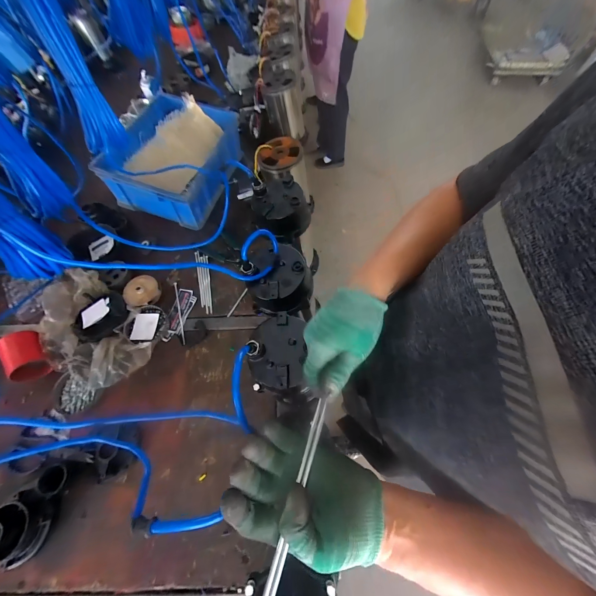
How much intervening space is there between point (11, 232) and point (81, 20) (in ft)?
4.443

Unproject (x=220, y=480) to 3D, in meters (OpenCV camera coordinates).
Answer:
(-0.159, 0.377, 0.518)

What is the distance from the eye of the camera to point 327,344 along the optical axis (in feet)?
0.930

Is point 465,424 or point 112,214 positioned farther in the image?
point 112,214

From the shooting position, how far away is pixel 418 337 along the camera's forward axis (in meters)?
0.284

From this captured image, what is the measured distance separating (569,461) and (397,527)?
0.181 m

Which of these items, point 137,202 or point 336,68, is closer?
point 137,202

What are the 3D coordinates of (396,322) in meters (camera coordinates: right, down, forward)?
(0.131, 0.033, 0.332)

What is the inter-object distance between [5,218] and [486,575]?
0.652 meters

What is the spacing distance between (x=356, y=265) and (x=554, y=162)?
1605 mm

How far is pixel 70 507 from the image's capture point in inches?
19.62

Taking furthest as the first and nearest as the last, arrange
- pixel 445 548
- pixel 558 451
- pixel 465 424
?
pixel 445 548
pixel 465 424
pixel 558 451

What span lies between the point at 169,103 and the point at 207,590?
4.077 ft

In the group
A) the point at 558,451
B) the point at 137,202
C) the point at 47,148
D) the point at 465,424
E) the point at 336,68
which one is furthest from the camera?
the point at 336,68

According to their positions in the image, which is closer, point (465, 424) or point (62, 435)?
point (465, 424)

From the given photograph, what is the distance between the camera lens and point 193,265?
427mm

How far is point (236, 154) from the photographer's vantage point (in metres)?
0.901

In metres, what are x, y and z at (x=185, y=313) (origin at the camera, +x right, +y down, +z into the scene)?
(-0.304, 0.041, 0.681)

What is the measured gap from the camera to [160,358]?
0.633 m

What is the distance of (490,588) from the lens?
0.218 metres

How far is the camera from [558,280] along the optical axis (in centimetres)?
15.9

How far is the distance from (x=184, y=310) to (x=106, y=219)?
15.68 inches

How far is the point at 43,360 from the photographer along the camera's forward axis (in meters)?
0.590
